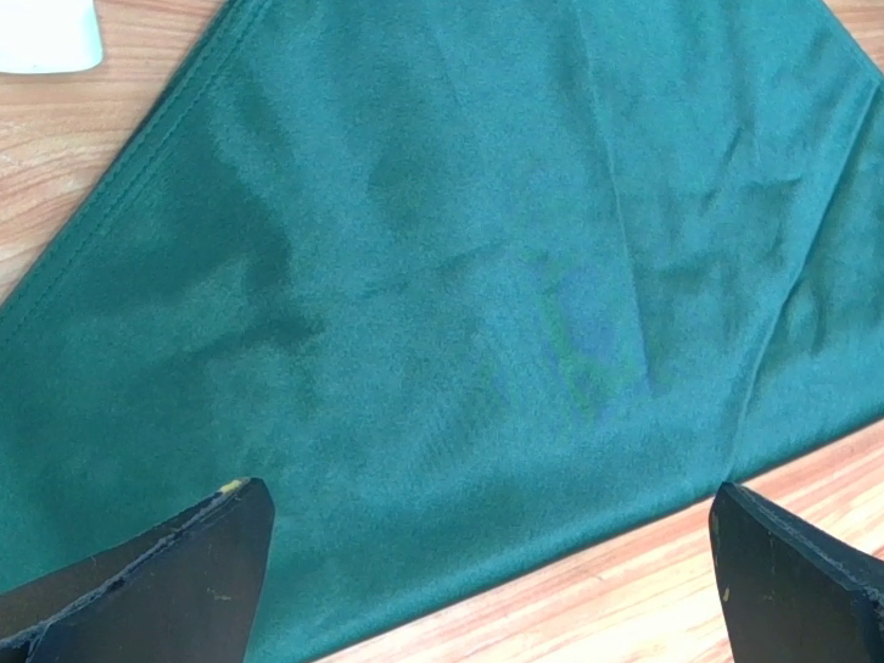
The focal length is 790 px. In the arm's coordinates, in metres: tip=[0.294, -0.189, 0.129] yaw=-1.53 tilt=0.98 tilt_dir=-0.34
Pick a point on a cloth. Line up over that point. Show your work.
Cloth: at (527, 241)
Going straight down, the gripper lands at: (309, 463)
Offset right in the image ≈ 0.079 m
Offset up in the image ≈ 0.079 m
Image right, in the arm's axes = (cos(yaw), sin(yaw)) = (cos(-1.53), sin(-1.53)) = (0.041, -0.999)
Image up, in the arm's axes = (-sin(yaw), cos(yaw)) = (0.999, 0.041)
Move = offset right × image right + offset up × image up = 0.079 × (0.041, -0.999) + 0.079 × (0.999, 0.041) = (0.082, -0.076) m
Target = tip + move = (0.294, -0.189) + (0.082, -0.076) = (0.376, -0.265) m
Length of the move = √(0.082² + (-0.076)²) = 0.112 m
Lined up before moving (within 0.02 m)? 0.112 ≥ 0.02, so no
